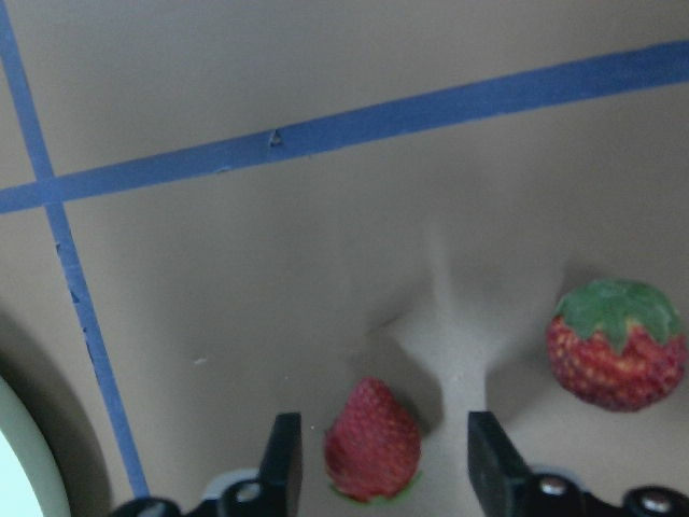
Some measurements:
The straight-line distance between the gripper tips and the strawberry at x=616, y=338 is 3.1 inches.
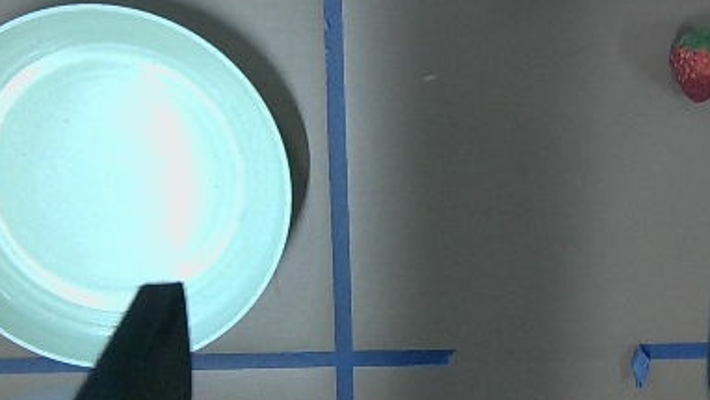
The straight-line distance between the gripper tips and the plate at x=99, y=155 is 13.7 inches.
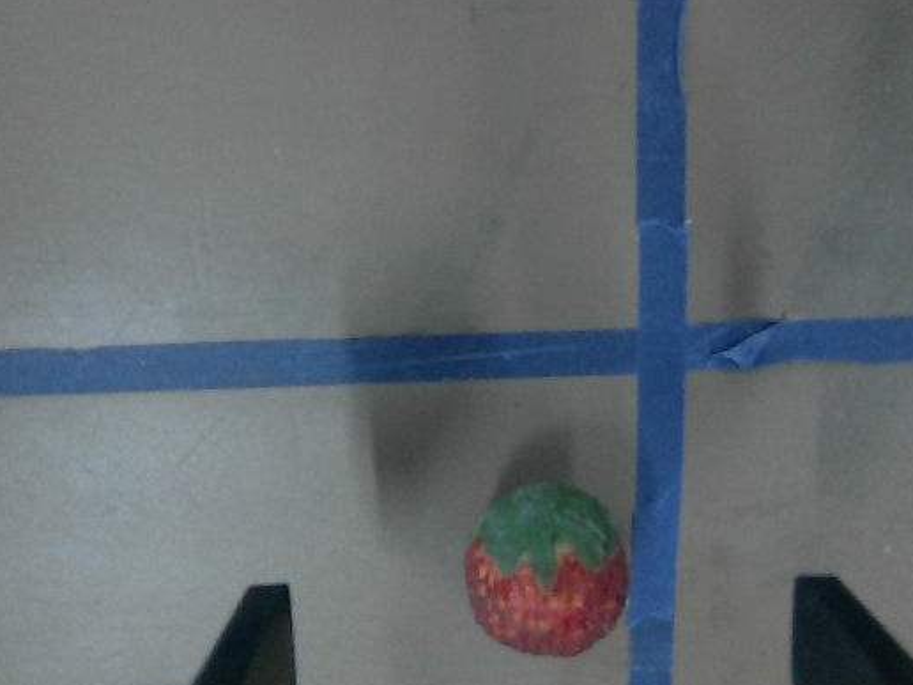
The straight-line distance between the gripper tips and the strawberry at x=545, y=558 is 0.6 inches.
